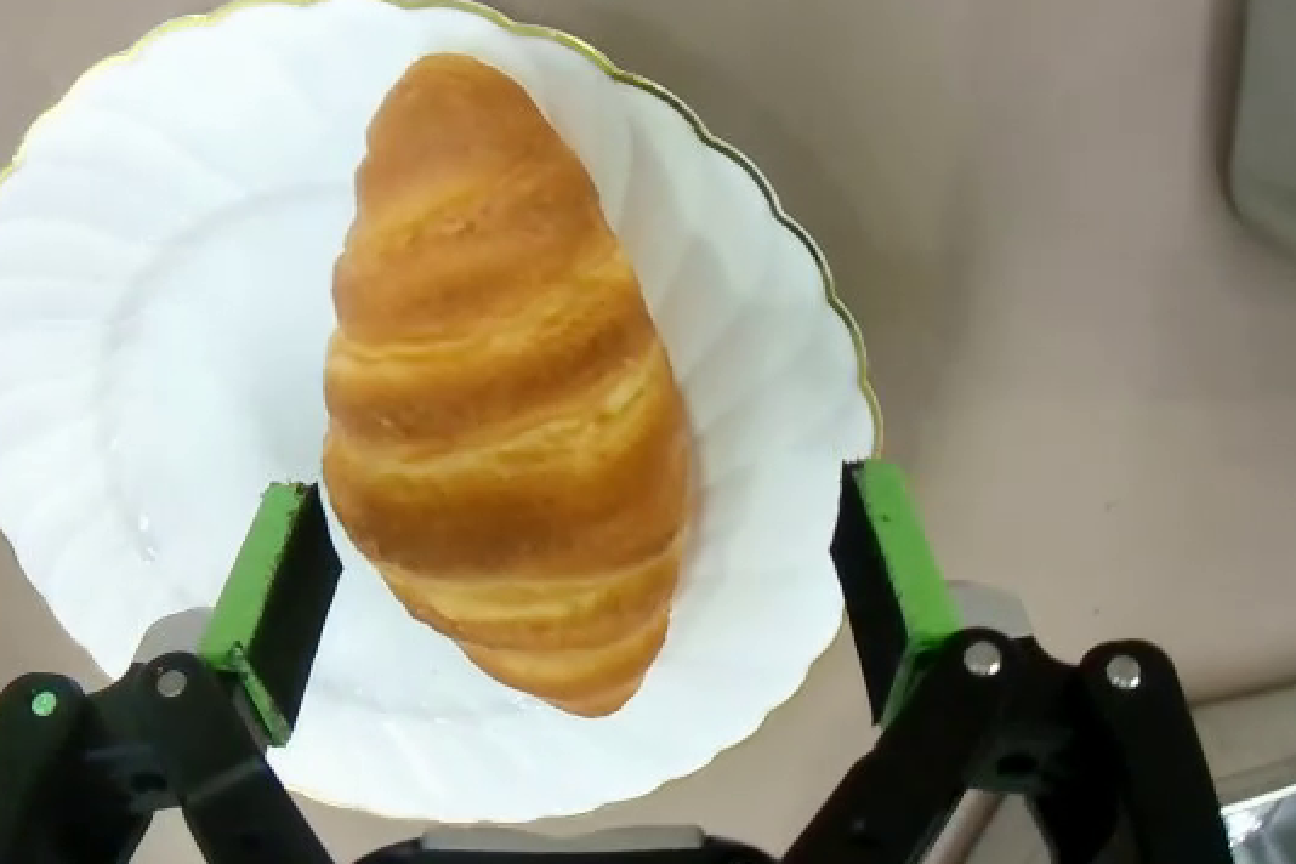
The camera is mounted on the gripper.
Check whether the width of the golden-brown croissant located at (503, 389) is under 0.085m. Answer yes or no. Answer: yes
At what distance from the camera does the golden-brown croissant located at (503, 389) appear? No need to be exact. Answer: 14cm
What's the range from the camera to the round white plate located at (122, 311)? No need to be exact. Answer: 19cm
